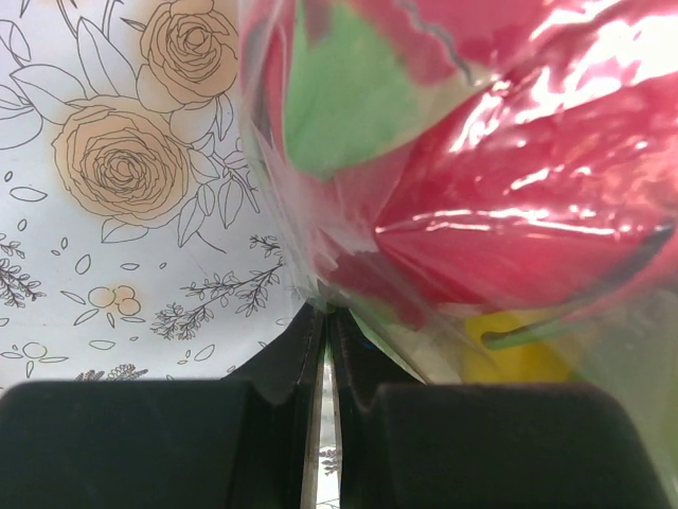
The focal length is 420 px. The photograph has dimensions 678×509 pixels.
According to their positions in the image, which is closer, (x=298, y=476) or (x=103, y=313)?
(x=298, y=476)

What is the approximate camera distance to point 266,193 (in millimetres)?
142

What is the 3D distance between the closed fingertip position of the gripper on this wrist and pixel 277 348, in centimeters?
5.4

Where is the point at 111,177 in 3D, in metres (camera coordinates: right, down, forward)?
(-0.068, -0.025, 0.129)

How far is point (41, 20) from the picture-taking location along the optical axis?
0.348ft

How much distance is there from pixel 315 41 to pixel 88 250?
0.100 m

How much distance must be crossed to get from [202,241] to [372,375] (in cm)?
8.8

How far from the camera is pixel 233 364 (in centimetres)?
17.6

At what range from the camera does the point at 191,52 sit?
115mm

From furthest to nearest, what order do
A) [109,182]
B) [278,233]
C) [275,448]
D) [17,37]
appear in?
[278,233] → [109,182] → [17,37] → [275,448]

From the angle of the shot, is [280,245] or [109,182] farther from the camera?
[280,245]

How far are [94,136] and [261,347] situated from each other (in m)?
0.099

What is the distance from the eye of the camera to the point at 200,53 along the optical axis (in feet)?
0.380

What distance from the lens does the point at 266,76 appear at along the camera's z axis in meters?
0.126

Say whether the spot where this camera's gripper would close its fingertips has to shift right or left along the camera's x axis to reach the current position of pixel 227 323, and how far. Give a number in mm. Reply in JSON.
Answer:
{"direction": "left", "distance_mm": 40}

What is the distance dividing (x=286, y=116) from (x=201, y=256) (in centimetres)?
5.7

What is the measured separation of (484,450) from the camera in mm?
30

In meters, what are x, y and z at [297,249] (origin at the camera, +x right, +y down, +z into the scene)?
(-0.012, -0.003, 0.155)

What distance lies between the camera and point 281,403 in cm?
4.0

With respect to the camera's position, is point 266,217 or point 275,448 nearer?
point 275,448

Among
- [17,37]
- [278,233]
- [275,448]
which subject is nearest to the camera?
[275,448]

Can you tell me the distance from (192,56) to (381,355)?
0.315ft

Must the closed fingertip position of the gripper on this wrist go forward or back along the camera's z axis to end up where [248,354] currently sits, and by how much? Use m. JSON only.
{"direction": "forward", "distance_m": 0.026}

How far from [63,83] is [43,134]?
16 mm

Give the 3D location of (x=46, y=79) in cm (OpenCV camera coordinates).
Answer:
(-7.8, -4.9, 11.2)

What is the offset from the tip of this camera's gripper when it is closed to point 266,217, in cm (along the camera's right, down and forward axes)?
(-2.1, -3.2, -0.5)

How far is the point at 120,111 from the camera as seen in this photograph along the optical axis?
0.120 m
